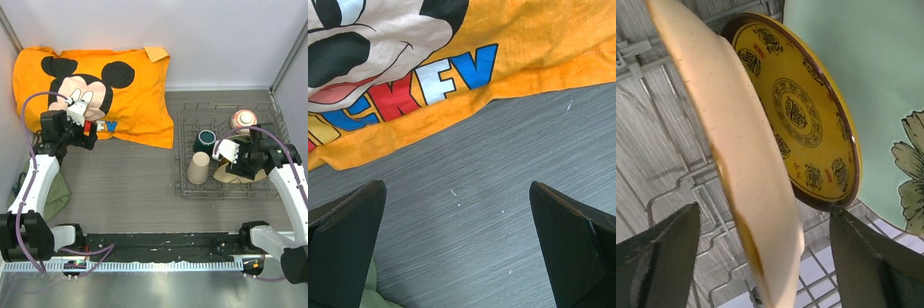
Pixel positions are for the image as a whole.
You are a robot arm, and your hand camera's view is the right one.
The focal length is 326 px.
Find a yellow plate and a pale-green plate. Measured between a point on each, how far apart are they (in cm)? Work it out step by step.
Yellow plate: at (806, 111), depth ≈ 22.1 cm
Pale-green plate: at (893, 74), depth ≈ 19.4 cm
Gap in the image plane ≈ 5.2 cm
Depth gap = 22.1 - 19.4 = 2.7 cm
Distance = √(gap in the image plane² + depth gap²) = √(5.2² + 2.7²) = 5.9 cm
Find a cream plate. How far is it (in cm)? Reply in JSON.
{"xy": [744, 157], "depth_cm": 11.3}
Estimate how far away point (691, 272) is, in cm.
13.2
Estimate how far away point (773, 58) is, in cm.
22.1
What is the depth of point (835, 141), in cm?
20.7
